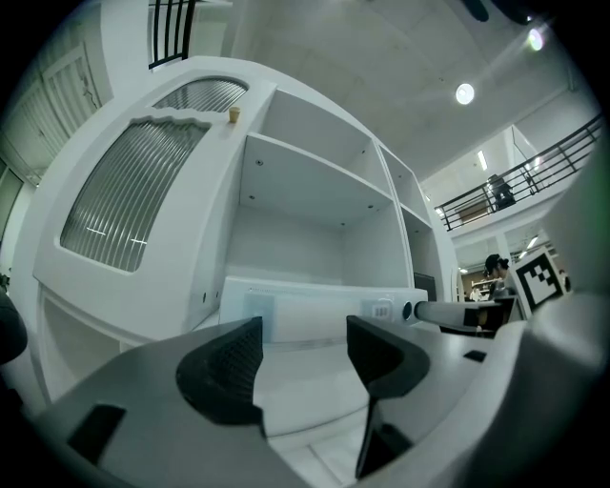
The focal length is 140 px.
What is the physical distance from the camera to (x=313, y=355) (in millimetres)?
385

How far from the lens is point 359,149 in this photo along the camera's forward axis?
51.8 centimetres

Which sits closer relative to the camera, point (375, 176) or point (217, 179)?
point (217, 179)

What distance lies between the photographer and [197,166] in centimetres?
14.8

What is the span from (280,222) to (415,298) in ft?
1.332

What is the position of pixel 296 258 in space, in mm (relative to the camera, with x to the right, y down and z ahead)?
(-22, 43, 451)

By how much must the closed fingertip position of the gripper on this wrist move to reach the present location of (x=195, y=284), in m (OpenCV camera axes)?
(-0.121, -0.012, 0.019)

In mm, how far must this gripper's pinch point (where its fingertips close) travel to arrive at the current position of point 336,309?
19

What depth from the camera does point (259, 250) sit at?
410mm

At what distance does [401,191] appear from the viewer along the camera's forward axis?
2.041ft

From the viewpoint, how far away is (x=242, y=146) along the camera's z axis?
0.212 meters

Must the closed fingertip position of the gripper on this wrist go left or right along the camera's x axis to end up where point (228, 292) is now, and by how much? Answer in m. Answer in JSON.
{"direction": "left", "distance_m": 0.060}

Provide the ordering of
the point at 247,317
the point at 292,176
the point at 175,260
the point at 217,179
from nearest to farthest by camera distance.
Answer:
1. the point at 247,317
2. the point at 175,260
3. the point at 217,179
4. the point at 292,176

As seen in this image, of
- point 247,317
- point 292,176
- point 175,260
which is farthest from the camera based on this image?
point 292,176

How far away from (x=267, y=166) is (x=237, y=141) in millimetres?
100

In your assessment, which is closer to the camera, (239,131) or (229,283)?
(229,283)

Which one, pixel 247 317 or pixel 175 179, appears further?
pixel 175 179

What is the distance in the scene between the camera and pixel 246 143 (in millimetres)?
229

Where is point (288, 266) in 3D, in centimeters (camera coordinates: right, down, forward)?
(-4.7, 6.5, 43.2)

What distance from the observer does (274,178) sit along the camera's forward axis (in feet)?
1.046

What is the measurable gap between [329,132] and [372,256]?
0.485 meters

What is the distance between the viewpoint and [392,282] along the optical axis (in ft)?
1.061

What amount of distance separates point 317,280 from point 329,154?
20.58 inches

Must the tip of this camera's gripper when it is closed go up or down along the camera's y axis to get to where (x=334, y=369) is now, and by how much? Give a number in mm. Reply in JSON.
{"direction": "down", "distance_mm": 369}

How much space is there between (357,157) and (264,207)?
445 mm

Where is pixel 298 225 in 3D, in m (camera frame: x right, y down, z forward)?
(-0.017, -0.067, 0.488)

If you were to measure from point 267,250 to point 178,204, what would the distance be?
0.981 ft
